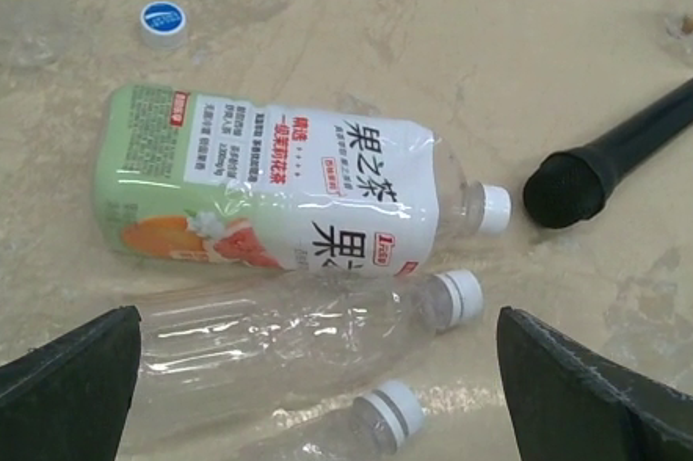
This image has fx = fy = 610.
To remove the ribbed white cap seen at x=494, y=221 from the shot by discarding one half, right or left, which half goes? right
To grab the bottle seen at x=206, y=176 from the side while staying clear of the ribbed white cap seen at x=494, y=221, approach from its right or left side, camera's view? left
